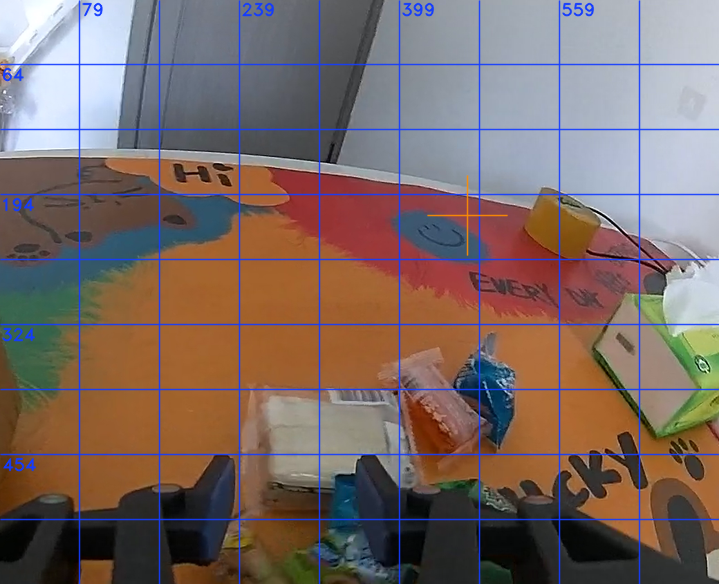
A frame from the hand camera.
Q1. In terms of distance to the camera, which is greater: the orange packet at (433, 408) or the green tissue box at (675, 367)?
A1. green tissue box

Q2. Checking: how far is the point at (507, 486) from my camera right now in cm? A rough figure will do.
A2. 23

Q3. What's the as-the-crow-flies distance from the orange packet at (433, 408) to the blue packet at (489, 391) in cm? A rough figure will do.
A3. 3

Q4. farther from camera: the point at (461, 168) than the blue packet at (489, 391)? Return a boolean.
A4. true

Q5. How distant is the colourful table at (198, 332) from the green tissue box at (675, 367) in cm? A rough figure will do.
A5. 30

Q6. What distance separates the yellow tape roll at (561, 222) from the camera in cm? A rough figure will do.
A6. 50

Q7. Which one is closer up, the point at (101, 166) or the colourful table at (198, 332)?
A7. colourful table at (198, 332)

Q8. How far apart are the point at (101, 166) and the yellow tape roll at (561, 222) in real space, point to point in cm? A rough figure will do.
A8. 44

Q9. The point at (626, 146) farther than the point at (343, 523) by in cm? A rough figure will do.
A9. 67

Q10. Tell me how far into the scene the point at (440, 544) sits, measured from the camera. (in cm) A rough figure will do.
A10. 8

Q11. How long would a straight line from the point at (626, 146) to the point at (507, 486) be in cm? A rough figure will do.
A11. 82

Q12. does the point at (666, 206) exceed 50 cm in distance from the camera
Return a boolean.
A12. true

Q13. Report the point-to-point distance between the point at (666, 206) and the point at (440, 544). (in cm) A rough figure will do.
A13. 88

